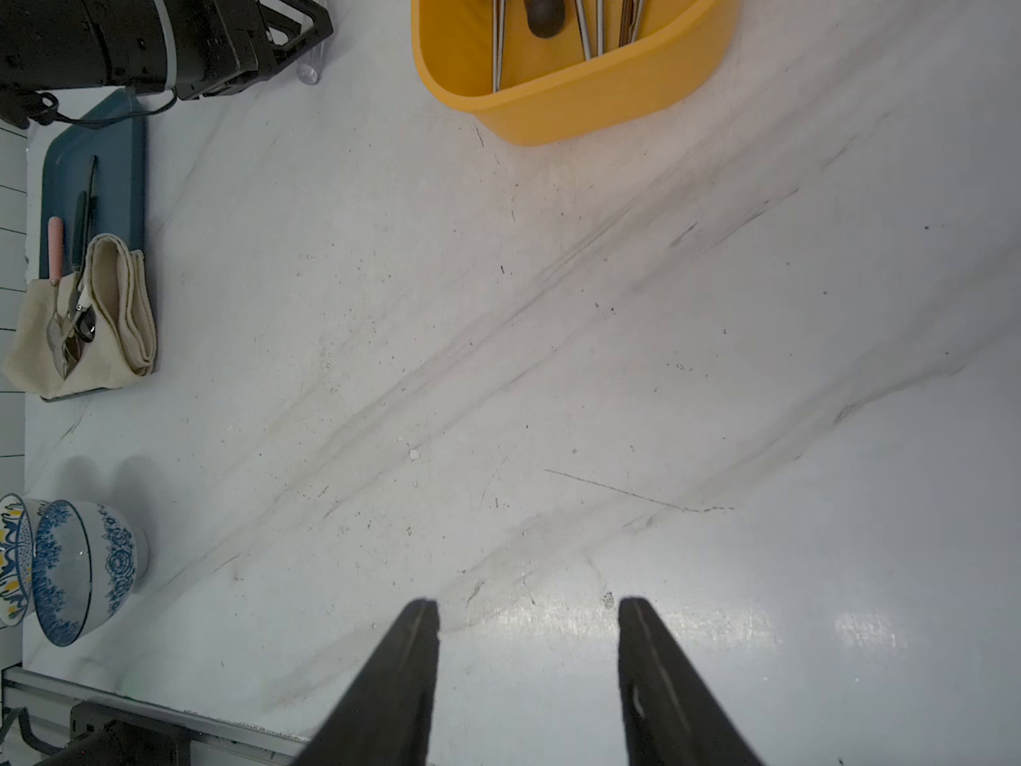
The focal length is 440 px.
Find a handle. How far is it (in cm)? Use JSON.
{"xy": [53, 223], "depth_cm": 55.7}
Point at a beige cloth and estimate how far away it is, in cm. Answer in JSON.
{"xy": [119, 355], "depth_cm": 43.1}
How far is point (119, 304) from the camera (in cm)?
43.8
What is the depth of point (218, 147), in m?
0.422
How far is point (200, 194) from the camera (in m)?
0.430
